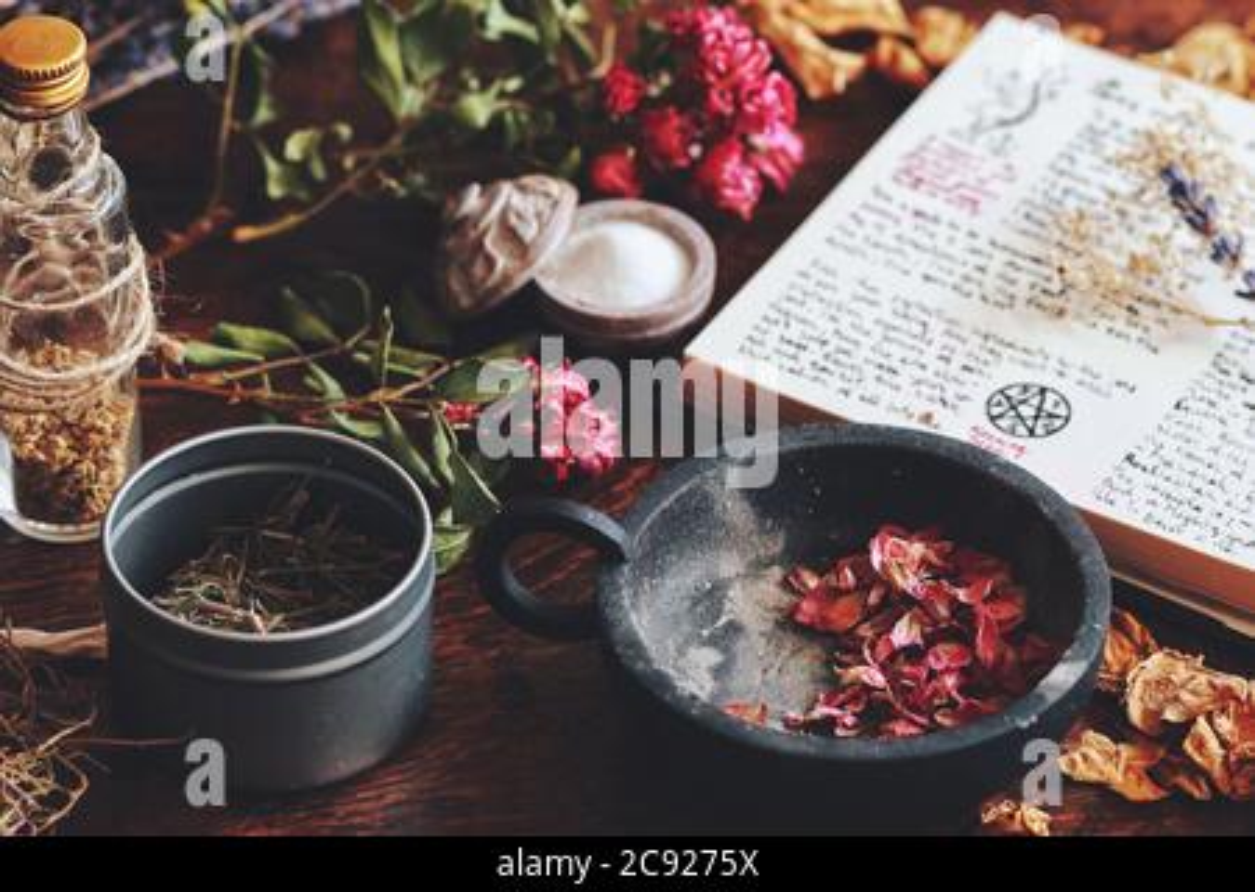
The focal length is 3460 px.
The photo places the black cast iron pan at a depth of 0.821 m.
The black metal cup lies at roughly 0.755 m from the camera.
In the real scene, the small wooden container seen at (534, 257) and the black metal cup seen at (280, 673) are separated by 0.175 m, point to point.
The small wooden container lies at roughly 0.890 m from the camera.
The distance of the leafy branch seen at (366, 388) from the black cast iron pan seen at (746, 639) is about 0.130 m.
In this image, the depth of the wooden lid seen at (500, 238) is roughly 0.894 m.
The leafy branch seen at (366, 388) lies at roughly 0.886 m from the camera.
